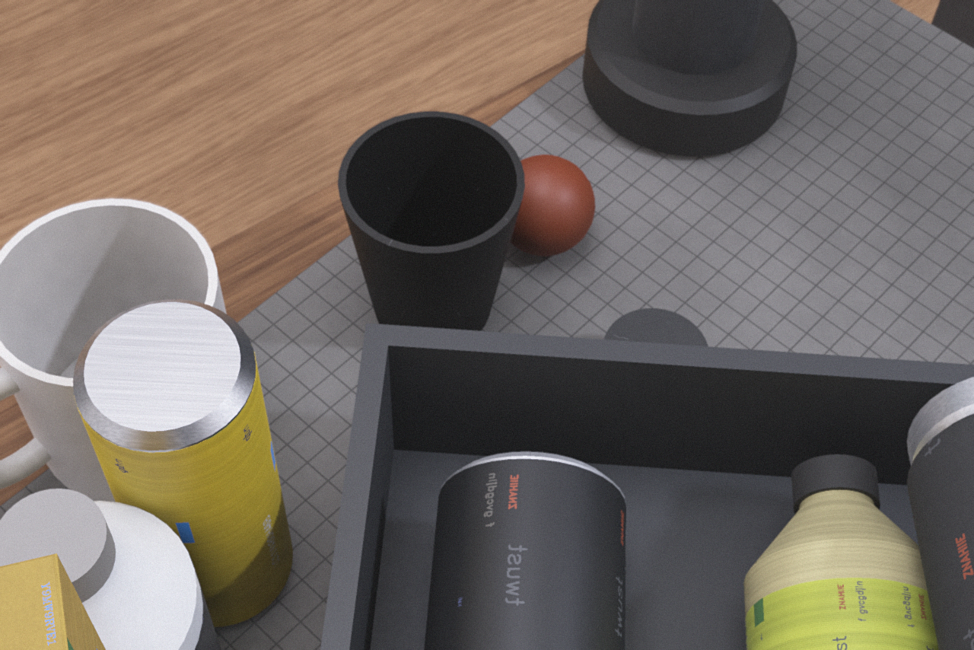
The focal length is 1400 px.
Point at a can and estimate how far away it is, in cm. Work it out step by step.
Position in the image: (191, 444)
Endpoints: (113, 494), (269, 431)
Size in the image = sqrt((269 - 113)^2 + (494 - 431)^2) = 168 px
Actual size: about 5.1 cm
Distance = focal length * actual size / size in the image = 1400 * 5.1 / 168 = 42.5 cm
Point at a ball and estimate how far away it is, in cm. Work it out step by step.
Position in the image: (552, 206)
Endpoints: (549, 255), (561, 158)
Size in the image = sqrt((561 - 549)^2 + (255 - 158)^2) = 98 px
Actual size: about 4.1 cm
Distance = focal length * actual size / size in the image = 1400 * 4.1 / 98 = 58.6 cm
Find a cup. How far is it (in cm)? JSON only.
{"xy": [431, 205], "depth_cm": 57.5}
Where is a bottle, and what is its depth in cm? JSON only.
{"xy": [838, 570], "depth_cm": 44.8}
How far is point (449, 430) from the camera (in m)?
0.529
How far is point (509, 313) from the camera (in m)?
0.586
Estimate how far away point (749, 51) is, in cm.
62.6
